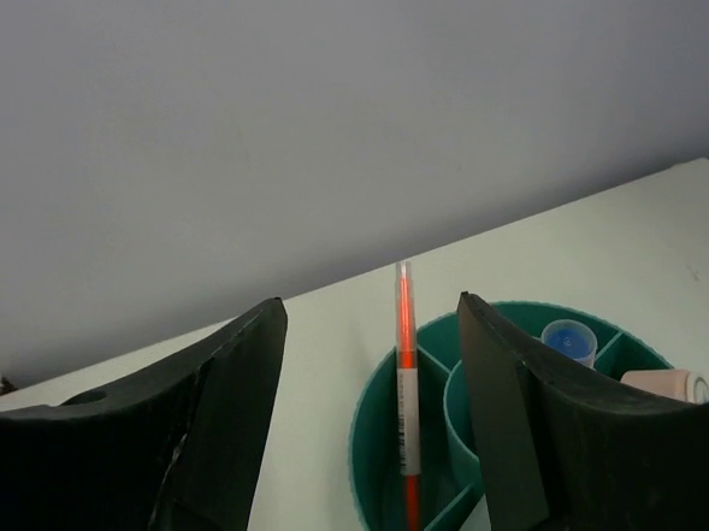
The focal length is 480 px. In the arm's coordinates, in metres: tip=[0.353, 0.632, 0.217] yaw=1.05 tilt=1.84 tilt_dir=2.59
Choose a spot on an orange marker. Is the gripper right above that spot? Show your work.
Orange marker: pixel (405, 301)
Going straight down, the gripper lands at: (409, 485)
Offset right in the picture ≈ 0.006 m
Offset up in the picture ≈ 0.070 m
Picture right, in the arm's axes = (cos(yaw), sin(yaw)) = (cos(1.05), sin(1.05)) = (0.498, 0.867)
Picture up, in the arm's axes = (-sin(yaw), cos(yaw)) = (-0.867, 0.498)
Move = offset right × picture right + offset up × picture up = 0.006 × (0.498, 0.867) + 0.070 × (-0.867, 0.498) = (-0.058, 0.040) m
Target = tip + move = (0.353, 0.632) + (-0.058, 0.040) = (0.295, 0.672) m
Distance to move = √((-0.058)² + 0.040²) = 0.070 m
Lined up (within 0.02 m)? 0.070 ≥ 0.02, so no
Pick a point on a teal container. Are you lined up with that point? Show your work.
Teal container: pixel (378, 485)
Going straight down, the gripper lands at: (409, 485)
Offset right in the picture ≈ -0.015 m
Offset up in the picture ≈ 0.005 m
Picture right, in the arm's axes = (cos(yaw), sin(yaw)) = (cos(1.05), sin(1.05)) = (0.498, 0.867)
Picture up, in the arm's axes = (-sin(yaw), cos(yaw)) = (-0.867, 0.498)
Move = offset right × picture right + offset up × picture up = -0.015 × (0.498, 0.867) + 0.005 × (-0.867, 0.498) = (-0.012, -0.011) m
Target = tip + move = (0.353, 0.632) + (-0.012, -0.011) = (0.341, 0.621) m
Distance to move = √((-0.012)² + (-0.011)²) = 0.016 m
Lined up (within 0.02 m)? 0.016 < 0.02, so yes
